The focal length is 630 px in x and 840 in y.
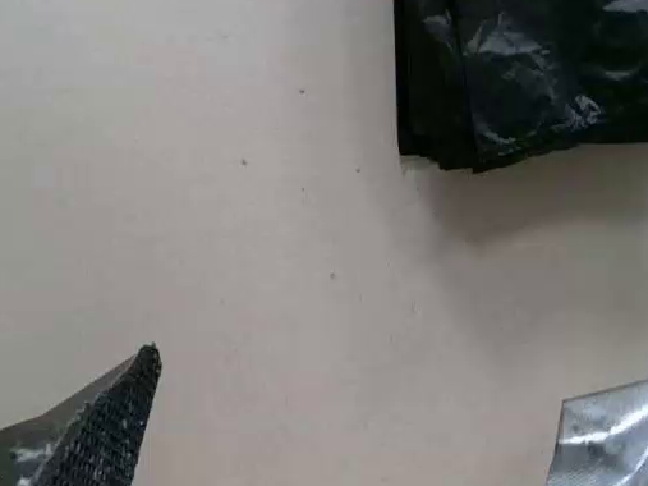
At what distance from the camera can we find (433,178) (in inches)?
24.05

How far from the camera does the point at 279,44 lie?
23.06 inches

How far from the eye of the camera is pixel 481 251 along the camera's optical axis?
2.051 feet

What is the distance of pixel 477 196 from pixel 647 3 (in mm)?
194

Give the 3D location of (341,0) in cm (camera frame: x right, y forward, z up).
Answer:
(1.8, 58.3, 16.5)

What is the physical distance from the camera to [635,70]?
0.52 meters

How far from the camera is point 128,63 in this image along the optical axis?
1.903 feet

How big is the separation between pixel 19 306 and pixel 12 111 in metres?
0.14

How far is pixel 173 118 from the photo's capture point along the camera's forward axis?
1.934 ft

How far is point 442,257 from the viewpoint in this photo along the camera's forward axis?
623mm

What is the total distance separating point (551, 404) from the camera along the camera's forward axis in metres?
0.65

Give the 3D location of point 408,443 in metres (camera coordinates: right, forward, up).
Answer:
(0.090, 0.650, -0.160)

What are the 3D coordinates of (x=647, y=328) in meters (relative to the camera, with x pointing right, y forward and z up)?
(0.349, 0.648, -0.069)

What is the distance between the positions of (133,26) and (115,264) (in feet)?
0.54

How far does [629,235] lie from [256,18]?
0.41m

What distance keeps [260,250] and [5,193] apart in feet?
0.77

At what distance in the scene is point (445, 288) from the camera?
0.63 meters
